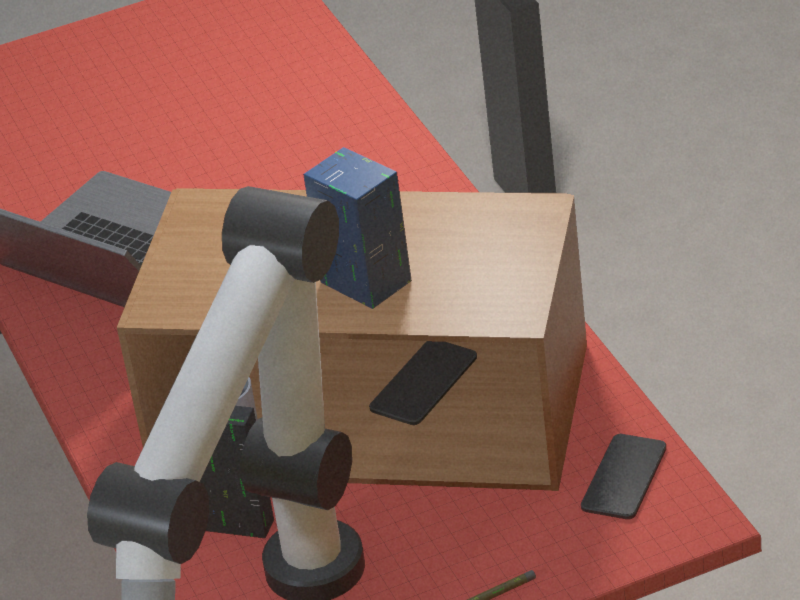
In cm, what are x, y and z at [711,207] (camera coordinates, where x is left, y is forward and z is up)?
(-55.5, 495.8, 16.5)

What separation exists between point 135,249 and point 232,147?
0.276 meters

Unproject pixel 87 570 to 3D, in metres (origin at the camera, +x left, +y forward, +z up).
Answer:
(0.492, 4.379, -0.426)

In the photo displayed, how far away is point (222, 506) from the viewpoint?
335.8cm

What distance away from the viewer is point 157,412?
11.438 feet

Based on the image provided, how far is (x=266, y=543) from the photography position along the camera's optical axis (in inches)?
130.56

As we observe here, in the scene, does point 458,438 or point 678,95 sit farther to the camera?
point 678,95

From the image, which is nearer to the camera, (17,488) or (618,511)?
(618,511)

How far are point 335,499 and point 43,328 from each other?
0.707 metres

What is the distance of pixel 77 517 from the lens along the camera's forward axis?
4482 mm

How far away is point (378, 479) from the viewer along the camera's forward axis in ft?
11.231

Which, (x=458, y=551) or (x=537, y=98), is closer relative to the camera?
(x=458, y=551)

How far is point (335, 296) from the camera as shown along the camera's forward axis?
3.345m

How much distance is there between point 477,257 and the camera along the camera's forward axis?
132.92 inches

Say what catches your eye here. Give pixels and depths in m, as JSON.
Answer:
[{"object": "box", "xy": [363, 226], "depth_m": 3.246}]

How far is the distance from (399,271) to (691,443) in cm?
125.4

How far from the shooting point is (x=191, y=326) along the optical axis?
3.330m

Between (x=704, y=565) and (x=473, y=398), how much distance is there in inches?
16.18
